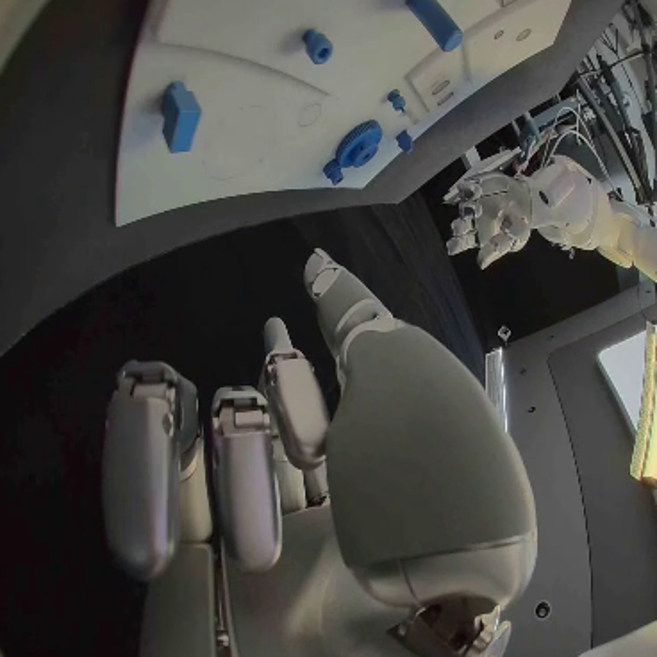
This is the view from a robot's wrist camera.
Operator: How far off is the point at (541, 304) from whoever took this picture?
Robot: 2.31 metres
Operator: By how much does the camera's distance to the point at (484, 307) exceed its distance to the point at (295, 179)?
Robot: 2.46 metres
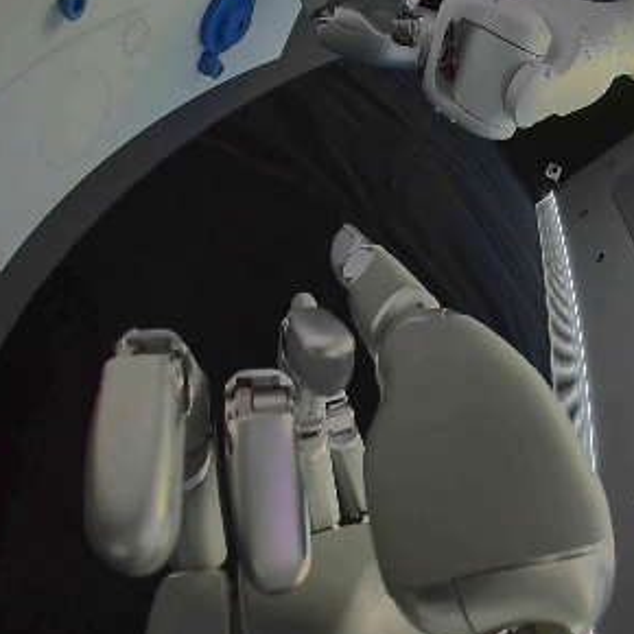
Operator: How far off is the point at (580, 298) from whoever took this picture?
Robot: 1.44 metres
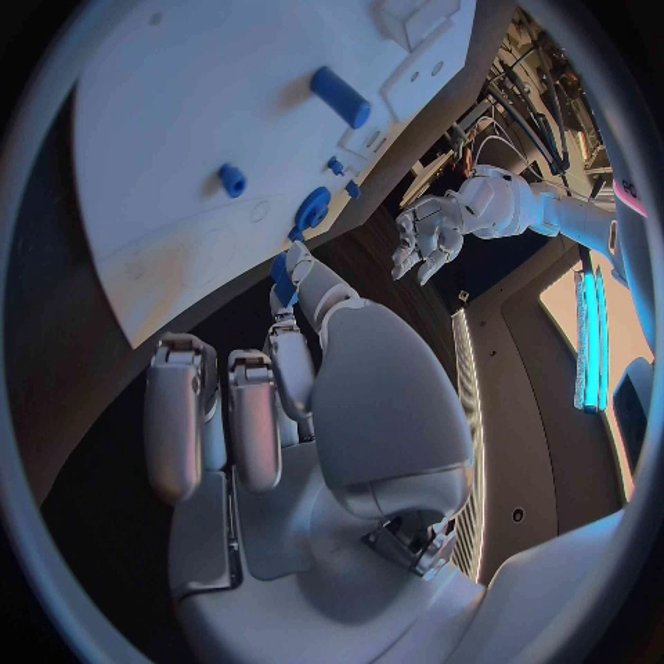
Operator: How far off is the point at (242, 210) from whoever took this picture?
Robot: 0.14 metres
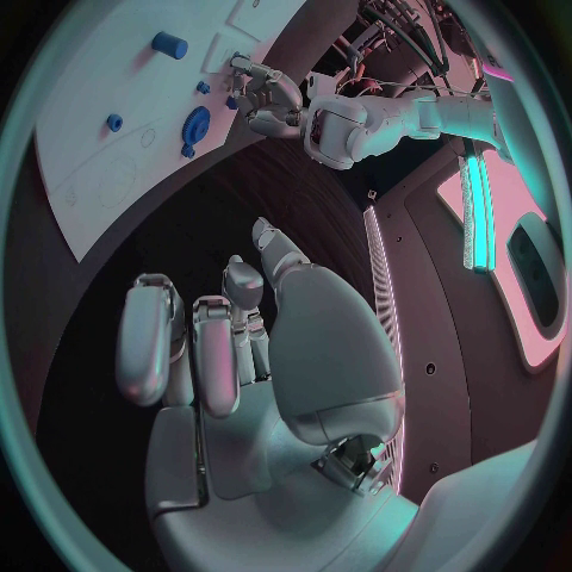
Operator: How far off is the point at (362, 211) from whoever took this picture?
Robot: 2.89 metres
